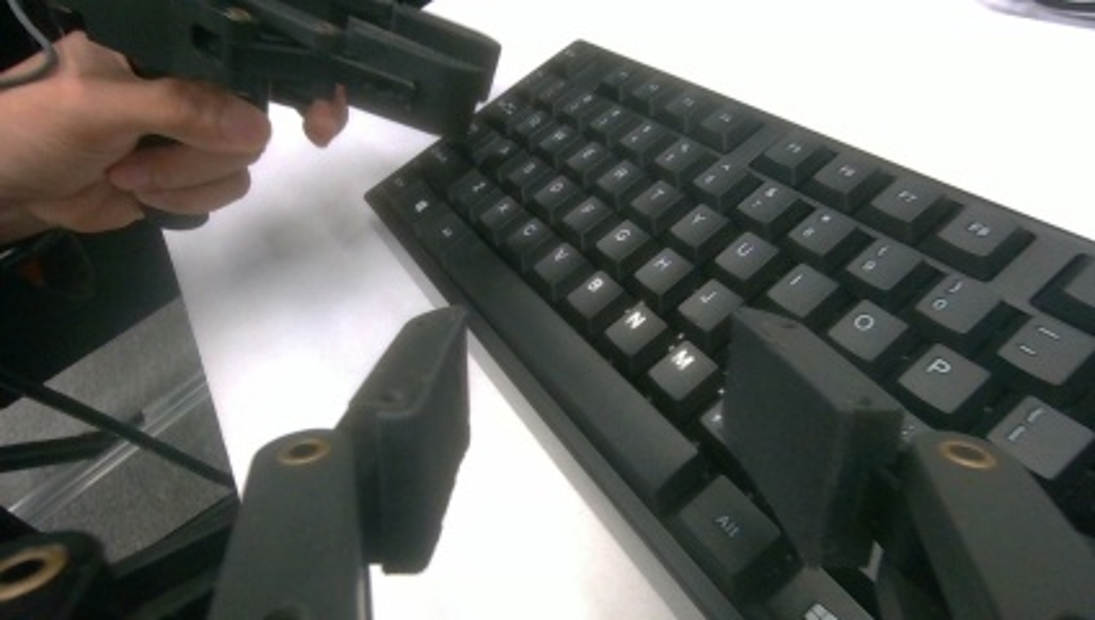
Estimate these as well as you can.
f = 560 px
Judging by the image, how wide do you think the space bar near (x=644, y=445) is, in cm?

Around 1.7 centimeters across.

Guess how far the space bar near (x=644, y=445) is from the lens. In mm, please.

138 millimeters.

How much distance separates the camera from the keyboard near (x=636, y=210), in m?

Somewhere near 0.186 meters.

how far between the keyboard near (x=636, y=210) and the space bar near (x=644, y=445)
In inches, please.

About 3.2 inches, straight-line.

